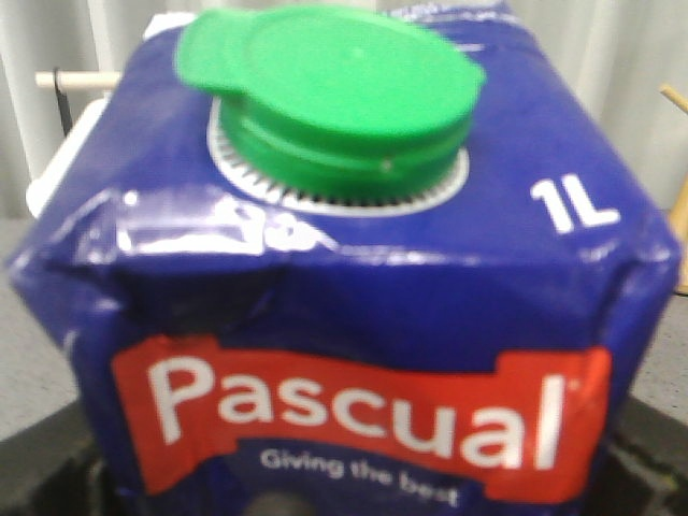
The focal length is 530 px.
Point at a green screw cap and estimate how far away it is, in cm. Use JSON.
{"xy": [347, 102], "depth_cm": 5.1}
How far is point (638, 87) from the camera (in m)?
0.59
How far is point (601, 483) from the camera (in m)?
0.07
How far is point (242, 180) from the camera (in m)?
0.05
